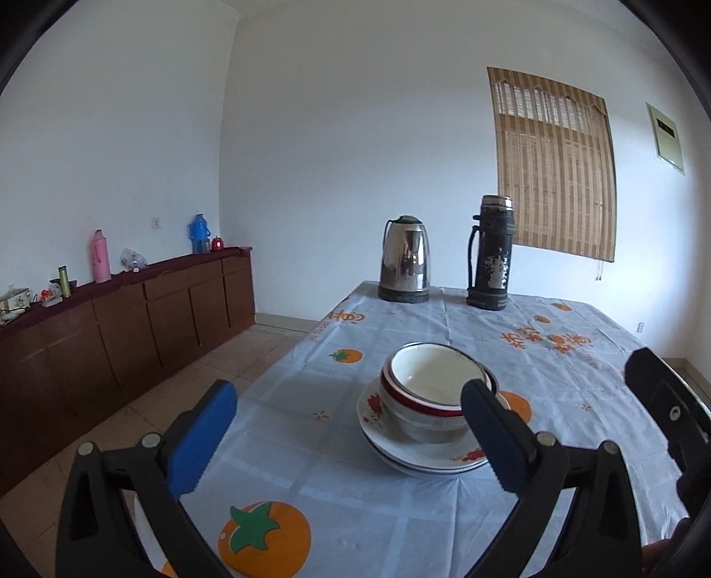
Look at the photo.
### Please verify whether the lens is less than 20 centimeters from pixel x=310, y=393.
nope

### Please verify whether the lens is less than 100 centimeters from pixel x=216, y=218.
nope

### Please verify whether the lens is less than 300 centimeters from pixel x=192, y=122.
yep

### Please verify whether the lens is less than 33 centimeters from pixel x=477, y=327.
nope

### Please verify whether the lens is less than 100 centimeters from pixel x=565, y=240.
nope

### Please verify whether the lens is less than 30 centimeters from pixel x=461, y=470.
yep

